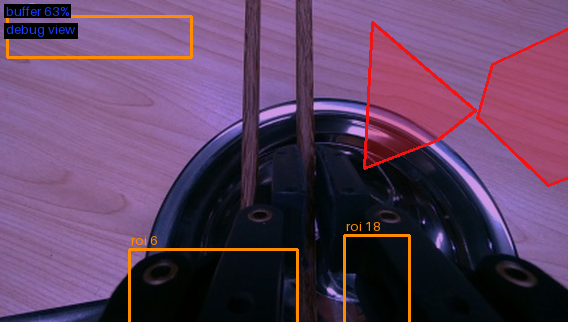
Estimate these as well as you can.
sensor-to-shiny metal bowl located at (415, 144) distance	4 inches
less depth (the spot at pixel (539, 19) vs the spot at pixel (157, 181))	The spot at pixel (157, 181)
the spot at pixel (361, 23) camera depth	8 inches
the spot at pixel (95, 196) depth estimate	7 inches
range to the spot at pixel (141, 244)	6 inches
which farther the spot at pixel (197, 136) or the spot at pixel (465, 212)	The spot at pixel (197, 136)
